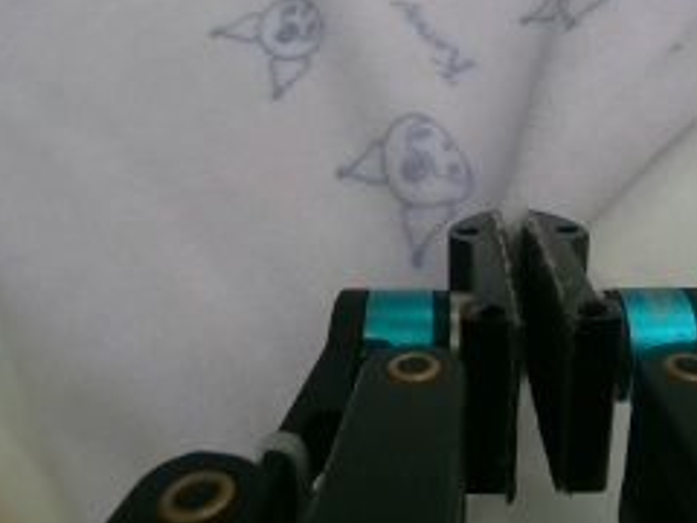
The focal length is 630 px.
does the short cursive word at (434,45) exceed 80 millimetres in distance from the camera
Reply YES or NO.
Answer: YES
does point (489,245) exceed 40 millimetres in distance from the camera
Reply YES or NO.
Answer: YES
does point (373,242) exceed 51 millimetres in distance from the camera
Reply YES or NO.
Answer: YES
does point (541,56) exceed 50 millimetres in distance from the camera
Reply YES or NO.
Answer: YES
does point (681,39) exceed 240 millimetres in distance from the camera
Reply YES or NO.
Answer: NO
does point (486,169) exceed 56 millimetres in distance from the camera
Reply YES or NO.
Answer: YES
